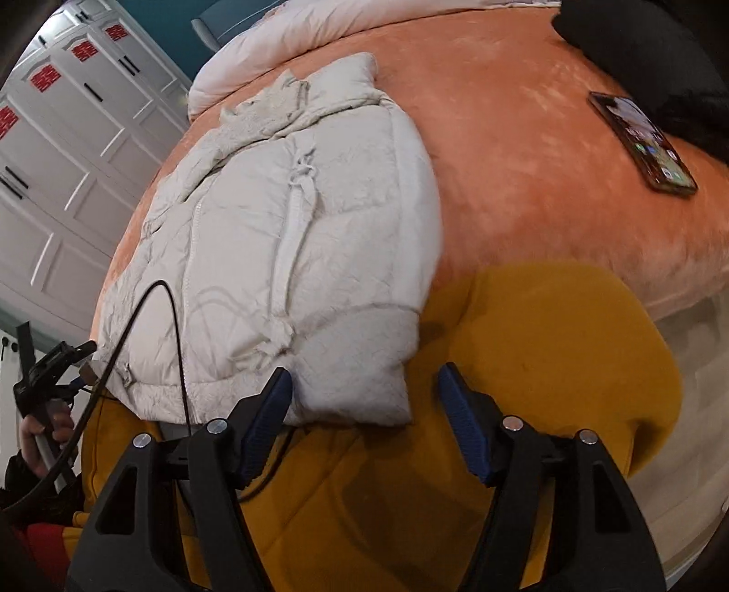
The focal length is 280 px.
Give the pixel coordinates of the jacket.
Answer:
(283,255)

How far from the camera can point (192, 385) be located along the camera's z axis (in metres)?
0.20

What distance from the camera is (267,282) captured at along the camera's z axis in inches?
7.37

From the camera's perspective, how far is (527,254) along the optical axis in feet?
0.51

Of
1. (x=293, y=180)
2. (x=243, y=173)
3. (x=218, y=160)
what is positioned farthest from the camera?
(x=218, y=160)

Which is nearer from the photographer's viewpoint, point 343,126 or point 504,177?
point 504,177

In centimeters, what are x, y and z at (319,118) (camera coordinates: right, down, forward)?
(-5.2, -21.2, 28.3)

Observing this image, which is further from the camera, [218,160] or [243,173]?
[218,160]

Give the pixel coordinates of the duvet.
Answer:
[292, 46]

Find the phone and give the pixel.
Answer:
(643,141)

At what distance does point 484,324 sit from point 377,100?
26.7cm

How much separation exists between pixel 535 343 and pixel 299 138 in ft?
0.94

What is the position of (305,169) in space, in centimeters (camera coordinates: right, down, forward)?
(-5.1, -11.2, 22.7)

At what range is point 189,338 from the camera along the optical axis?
20.6 centimetres

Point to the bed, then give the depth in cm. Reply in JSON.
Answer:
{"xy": [524, 191], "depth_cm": 17.3}

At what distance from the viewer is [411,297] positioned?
0.14 meters

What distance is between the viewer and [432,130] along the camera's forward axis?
23.8 cm

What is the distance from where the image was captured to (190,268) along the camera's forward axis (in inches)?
9.45

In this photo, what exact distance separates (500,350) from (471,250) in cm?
7.7

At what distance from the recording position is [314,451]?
143 millimetres

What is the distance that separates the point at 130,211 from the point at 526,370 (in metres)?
1.74
